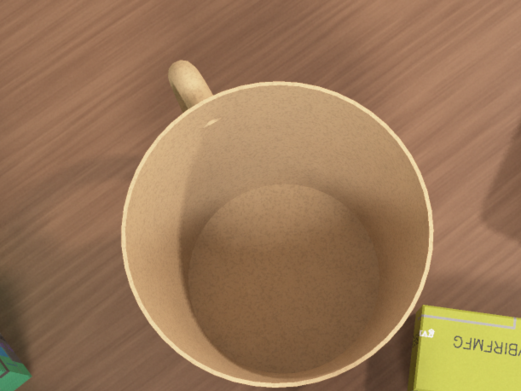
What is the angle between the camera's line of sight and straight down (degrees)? 14°
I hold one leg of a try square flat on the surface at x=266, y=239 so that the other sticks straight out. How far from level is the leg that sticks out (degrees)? 90°
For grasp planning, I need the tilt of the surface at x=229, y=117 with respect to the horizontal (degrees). 85°
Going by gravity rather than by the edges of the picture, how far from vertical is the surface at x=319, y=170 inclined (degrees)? 6°
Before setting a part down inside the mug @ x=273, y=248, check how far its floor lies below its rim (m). 0.096 m
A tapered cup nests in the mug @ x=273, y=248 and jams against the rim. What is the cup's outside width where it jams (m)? 0.097 m
